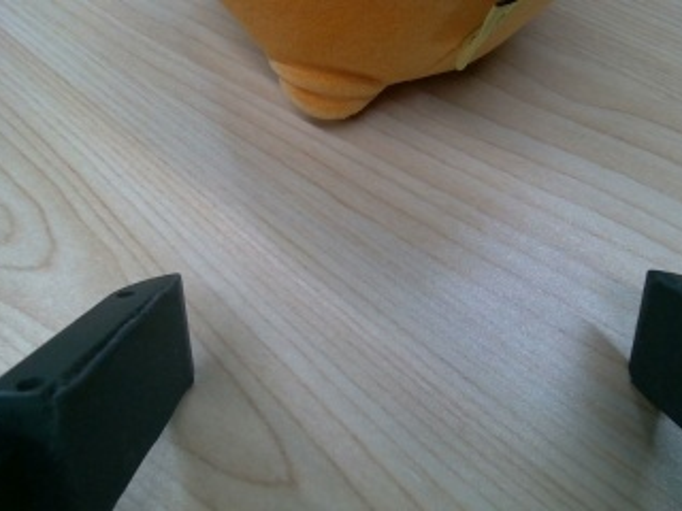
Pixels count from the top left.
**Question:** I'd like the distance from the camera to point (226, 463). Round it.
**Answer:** roughly 9 cm

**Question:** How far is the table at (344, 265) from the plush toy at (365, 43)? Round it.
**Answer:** roughly 5 cm

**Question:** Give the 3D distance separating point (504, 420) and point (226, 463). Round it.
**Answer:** roughly 6 cm

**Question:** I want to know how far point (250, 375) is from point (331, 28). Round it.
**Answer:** roughly 7 cm

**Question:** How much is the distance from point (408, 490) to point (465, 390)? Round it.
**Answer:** roughly 2 cm

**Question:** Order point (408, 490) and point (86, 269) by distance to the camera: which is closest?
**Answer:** point (408, 490)

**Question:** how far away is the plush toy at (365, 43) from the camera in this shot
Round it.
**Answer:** roughly 10 cm

